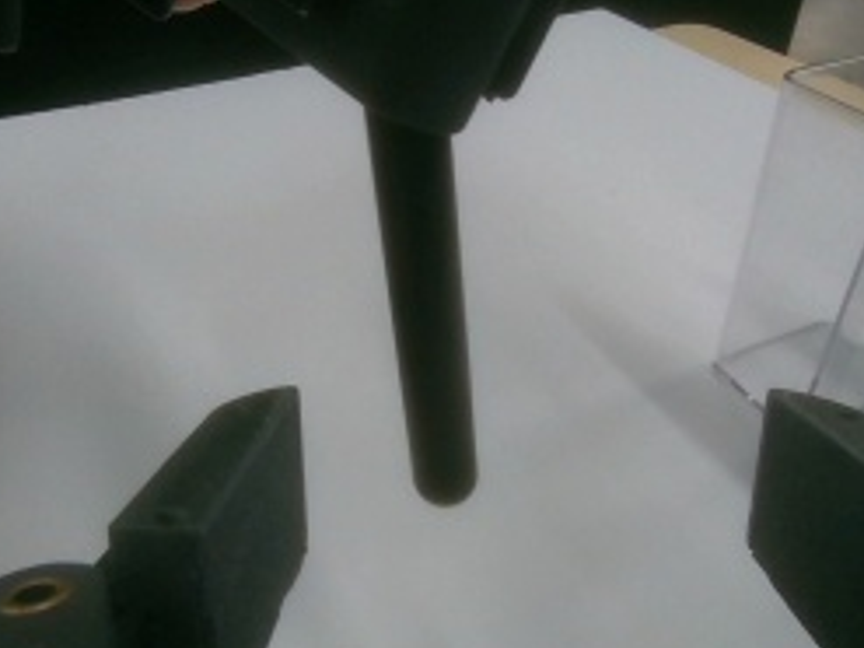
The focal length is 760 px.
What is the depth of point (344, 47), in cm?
8.8
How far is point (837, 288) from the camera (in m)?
0.206
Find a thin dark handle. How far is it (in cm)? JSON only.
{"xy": [421, 302], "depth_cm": 11.3}
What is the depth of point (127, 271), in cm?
32.0
